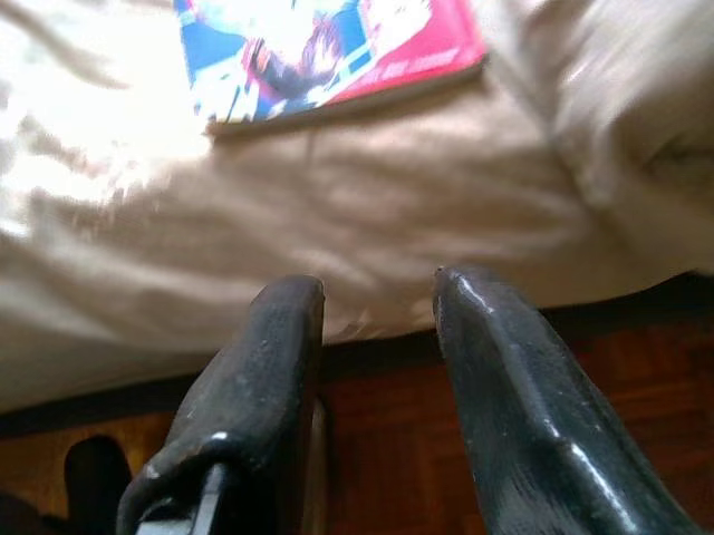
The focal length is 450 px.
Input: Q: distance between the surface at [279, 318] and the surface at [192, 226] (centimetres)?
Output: approx. 17.4 cm
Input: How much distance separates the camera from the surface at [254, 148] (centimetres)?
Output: approx. 22.2 cm
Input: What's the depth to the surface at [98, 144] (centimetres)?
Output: approx. 22.2 cm
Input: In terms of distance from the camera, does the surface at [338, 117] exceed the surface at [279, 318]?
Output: yes
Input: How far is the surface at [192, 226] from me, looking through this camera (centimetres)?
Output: approx. 22.8 cm
